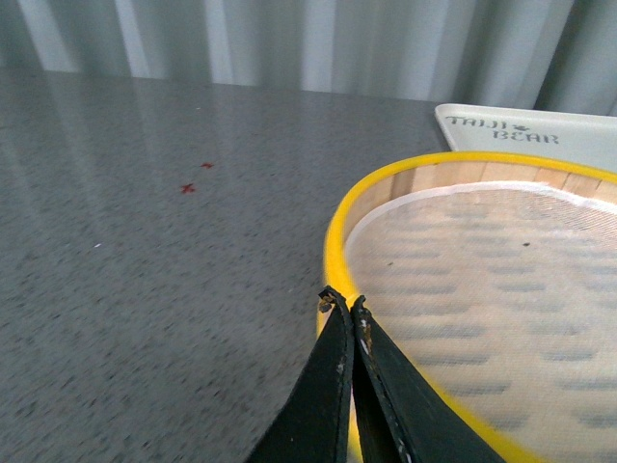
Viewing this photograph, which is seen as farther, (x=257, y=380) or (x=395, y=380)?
(x=257, y=380)

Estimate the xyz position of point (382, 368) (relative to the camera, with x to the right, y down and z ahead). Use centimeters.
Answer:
(1.4, 2.5, 7.4)

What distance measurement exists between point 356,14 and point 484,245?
44.8 centimetres

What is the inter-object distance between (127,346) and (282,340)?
3.11 inches

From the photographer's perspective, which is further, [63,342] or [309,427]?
[63,342]

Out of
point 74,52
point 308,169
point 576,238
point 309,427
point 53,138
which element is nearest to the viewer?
point 309,427

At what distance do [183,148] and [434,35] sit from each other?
1.253ft

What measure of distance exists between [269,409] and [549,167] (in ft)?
0.74

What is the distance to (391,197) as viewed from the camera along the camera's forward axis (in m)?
0.24

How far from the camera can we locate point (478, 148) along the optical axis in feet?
1.45

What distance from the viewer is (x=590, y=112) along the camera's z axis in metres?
0.57

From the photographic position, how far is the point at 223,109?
544 millimetres

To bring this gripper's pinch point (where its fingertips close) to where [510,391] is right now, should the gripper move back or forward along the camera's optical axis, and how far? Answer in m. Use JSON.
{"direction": "forward", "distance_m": 0.056}

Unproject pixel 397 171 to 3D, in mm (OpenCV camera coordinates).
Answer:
(54, -40, 230)

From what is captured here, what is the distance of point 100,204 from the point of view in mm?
311

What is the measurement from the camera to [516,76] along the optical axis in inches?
21.66

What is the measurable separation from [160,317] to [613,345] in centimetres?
22.3

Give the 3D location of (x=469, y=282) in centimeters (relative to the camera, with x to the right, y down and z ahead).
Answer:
(8.7, 2.4, 20.5)

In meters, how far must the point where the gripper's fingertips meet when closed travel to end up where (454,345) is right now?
0.10

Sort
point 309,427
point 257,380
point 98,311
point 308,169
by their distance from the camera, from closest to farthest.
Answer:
point 309,427, point 257,380, point 98,311, point 308,169

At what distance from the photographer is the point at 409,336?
0.17 meters

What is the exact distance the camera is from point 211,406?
17.0 cm

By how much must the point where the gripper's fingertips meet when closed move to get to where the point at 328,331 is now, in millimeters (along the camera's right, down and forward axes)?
(-4, 0, -16)

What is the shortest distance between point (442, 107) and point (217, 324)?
1.566ft

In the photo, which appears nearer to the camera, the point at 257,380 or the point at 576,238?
the point at 257,380

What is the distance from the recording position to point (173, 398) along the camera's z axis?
17.2 cm

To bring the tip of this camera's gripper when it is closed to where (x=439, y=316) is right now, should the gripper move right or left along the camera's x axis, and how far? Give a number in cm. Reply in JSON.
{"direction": "right", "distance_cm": 5.4}
